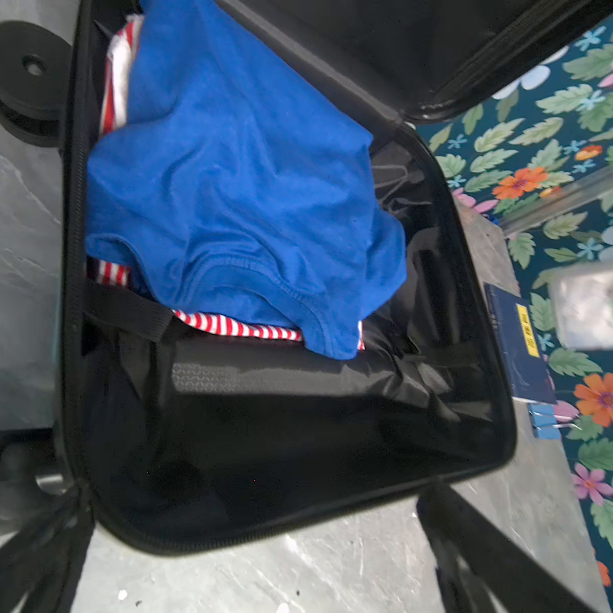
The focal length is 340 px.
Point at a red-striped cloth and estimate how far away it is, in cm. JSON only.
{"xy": [110, 273], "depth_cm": 18.7}
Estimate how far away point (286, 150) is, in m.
0.281
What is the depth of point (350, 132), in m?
0.334
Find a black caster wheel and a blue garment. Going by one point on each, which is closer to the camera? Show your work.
Black caster wheel: pixel (24, 56), depth ≈ 22.2 cm
Blue garment: pixel (232, 201), depth ≈ 24.7 cm
Compare the depths: 22.2 < 24.7
Closer: black caster wheel
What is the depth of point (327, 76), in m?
0.311
